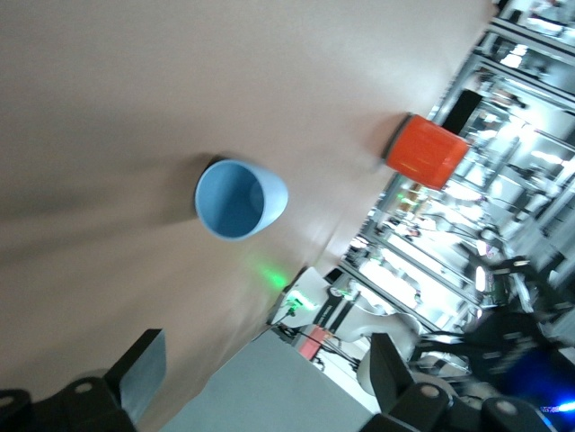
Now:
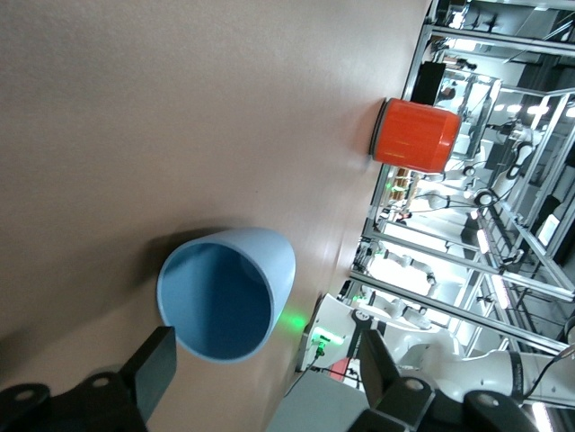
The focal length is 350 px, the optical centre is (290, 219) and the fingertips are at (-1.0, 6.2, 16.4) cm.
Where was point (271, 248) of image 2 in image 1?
[275, 186]
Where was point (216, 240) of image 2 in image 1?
[240, 165]
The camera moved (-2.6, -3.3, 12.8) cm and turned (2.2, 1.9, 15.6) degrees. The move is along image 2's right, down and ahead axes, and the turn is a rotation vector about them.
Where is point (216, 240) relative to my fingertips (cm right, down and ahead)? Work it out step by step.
Same point in image 1: (240, 165)
Lens distortion: small
Corrected for the turn = (240, 165) rotated by (-2.2, -1.9, -15.6) degrees = (218, 195)
Parallax in y = 195 - 240 = -45 px
Pixels from centre = 195 - 219 = -24 px
Depth = (focal length * move down - pixels from centre * move ahead) / parallax = (350 * (-3.3) - (-24) * 12.8) / (-45) = (-1155 - (-307.2)) / (-45) = -847.8 / (-45) = 18.8 cm
Right of the camera = (x - centre x) * depth / focal length = (216 - 290) * 18.8 / 350 = -4.0 cm
Down from the camera = (y - centre y) * depth / focal length = (240 - 219) * 18.8 / 350 = 1.1 cm
From the fingertips = (right, down, depth) - fingertips = (-4.0, 1.1, 18.8) - (-1.0, 6.2, 16.4) = (-3.0, -5.1, 2.4) cm
Would the fingertips close on that exact spot? no
